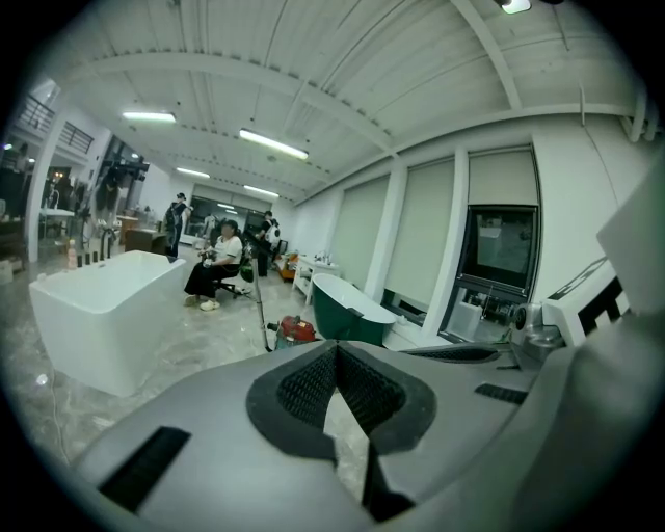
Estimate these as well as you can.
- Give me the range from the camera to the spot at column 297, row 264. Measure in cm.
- About 352.2 cm.
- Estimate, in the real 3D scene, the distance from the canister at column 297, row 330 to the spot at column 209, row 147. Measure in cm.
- About 466.5 cm.
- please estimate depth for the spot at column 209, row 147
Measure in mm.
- About 2699 mm.
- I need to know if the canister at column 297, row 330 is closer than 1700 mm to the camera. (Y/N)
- Y.
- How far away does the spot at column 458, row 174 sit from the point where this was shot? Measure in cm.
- About 127.5 cm.
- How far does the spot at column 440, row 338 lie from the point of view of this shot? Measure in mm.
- About 1432 mm.
